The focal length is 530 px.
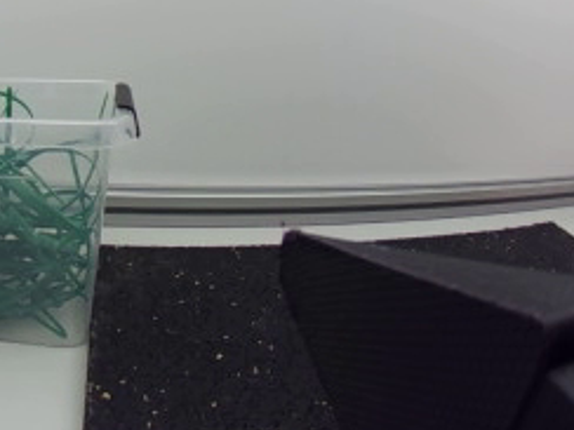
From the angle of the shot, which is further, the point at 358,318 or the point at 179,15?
the point at 179,15

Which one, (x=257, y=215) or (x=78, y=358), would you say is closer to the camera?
(x=78, y=358)

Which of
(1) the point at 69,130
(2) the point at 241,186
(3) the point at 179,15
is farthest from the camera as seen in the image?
(2) the point at 241,186

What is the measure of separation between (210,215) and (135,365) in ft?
0.982

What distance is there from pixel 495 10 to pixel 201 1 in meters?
0.436

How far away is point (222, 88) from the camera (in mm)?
616

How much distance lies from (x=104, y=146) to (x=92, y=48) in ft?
1.023

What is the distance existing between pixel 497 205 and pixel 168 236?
491mm

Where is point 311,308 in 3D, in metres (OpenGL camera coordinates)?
(0.006, -0.019, -0.107)

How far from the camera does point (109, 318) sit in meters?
0.391

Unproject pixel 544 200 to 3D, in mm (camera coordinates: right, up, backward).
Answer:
(428, 2, -807)

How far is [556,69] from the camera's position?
782 millimetres

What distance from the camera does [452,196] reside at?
732 millimetres

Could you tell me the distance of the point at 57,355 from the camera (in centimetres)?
35.2

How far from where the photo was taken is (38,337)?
1.163ft

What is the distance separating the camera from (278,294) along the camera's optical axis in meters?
0.467

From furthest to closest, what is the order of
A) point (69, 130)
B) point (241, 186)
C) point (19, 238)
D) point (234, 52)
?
point (241, 186) → point (234, 52) → point (19, 238) → point (69, 130)

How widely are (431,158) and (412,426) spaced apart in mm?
704

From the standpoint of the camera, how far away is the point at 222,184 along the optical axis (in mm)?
655

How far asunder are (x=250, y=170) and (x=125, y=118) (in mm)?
359

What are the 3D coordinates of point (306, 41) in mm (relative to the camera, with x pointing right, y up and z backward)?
(30, 207, -629)

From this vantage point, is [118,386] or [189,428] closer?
[189,428]

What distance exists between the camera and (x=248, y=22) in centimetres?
59.7
